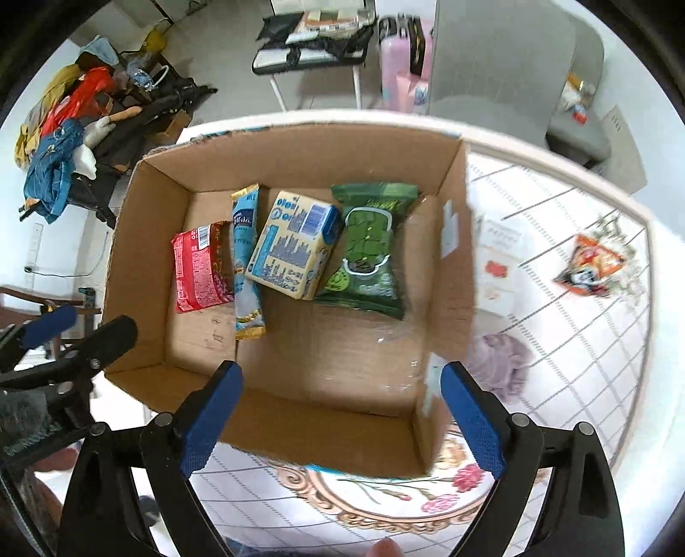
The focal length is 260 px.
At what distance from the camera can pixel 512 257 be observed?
0.252m

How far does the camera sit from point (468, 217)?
0.526ft

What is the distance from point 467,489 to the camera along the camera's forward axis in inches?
9.29

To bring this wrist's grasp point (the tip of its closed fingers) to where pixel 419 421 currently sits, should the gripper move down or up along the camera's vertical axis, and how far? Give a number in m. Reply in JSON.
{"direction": "down", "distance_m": 0.082}

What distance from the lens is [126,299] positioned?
9.15 inches

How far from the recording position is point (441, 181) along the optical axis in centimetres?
22.9

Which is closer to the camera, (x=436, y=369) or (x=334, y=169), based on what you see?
(x=436, y=369)

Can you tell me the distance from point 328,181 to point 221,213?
0.145m

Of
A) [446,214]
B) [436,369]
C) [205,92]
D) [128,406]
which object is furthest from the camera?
[205,92]

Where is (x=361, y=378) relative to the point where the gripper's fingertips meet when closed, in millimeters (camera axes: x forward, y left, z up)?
(131, -22, -53)

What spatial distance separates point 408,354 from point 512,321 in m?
0.127

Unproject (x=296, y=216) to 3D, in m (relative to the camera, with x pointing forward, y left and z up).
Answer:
(0.238, 0.041, 0.070)

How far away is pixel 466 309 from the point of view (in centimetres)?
15.9

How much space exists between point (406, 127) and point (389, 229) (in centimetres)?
9.0

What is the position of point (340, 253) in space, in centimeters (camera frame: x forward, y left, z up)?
(27.1, -0.1, 3.9)

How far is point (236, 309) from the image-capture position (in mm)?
264

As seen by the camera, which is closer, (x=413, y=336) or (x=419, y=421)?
(x=419, y=421)

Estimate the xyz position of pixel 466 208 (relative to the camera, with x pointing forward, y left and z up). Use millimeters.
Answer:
(163, -89, 57)

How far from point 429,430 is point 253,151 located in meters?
0.288

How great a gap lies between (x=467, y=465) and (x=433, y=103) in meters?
0.827

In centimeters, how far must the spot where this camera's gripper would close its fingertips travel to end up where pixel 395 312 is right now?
11.6

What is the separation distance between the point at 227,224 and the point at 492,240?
31.5 cm

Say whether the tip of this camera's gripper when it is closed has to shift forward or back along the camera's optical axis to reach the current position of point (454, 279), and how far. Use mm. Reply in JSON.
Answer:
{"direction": "forward", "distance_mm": 60}

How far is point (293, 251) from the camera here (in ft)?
0.775

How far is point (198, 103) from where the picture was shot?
125.8 cm

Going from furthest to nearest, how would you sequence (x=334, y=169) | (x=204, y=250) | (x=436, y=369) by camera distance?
1. (x=204, y=250)
2. (x=334, y=169)
3. (x=436, y=369)

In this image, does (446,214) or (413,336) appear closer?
(446,214)
